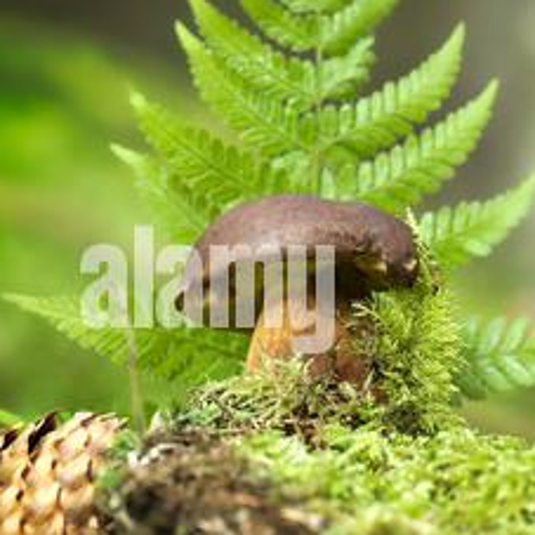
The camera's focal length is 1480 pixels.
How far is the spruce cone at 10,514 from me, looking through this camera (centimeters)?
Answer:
Depth: 33.4cm.
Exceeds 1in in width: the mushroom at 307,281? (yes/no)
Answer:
Yes
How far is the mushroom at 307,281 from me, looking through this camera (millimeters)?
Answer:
Depth: 386mm.
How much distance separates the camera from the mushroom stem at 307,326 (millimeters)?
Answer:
Around 387mm.
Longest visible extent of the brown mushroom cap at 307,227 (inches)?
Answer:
Around 2.2in long.
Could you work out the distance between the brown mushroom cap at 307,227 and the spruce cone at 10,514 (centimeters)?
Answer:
About 10.2cm.
